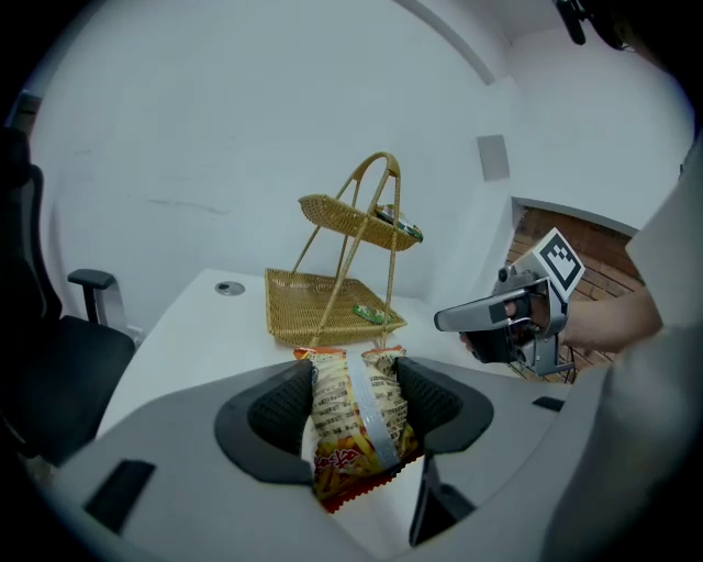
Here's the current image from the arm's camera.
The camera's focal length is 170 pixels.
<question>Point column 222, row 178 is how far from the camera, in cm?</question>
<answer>33.8cm</answer>
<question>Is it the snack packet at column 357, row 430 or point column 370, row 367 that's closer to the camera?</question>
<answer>The snack packet at column 357, row 430</answer>
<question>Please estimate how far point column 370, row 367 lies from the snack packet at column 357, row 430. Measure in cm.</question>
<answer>3.1cm</answer>
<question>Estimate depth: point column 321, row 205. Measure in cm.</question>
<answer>19.8cm</answer>
